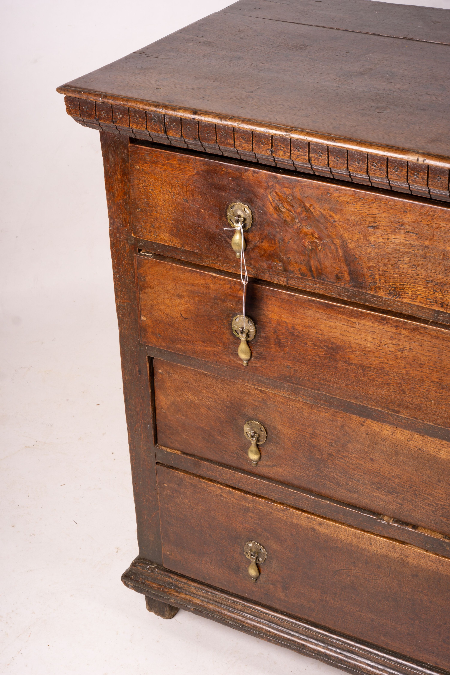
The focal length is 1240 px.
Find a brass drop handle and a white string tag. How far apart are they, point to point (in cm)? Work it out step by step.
Brass drop handle: at (239, 224), depth ≈ 148.2 cm
White string tag: at (245, 269), depth ≈ 152.3 cm
Offset across the image ≈ 5.2 cm
Depth offset = 152.3 − 148.2 = 4.1 cm
Total distance = √(offset across the image² + depth offset²) = √(5.2² + 4.1²) = 6.6 cm
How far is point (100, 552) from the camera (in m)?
2.061
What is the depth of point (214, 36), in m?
1.681
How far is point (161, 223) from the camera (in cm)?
154.8
